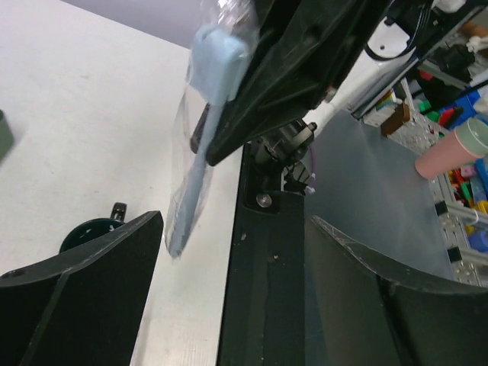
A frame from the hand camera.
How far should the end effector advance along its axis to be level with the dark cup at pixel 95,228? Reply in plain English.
The along-axis distance from the fingertips to the dark cup at pixel 95,228 works out to 4 in.

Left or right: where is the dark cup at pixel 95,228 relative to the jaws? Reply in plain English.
With respect to the fingers, the dark cup at pixel 95,228 is located on the left.

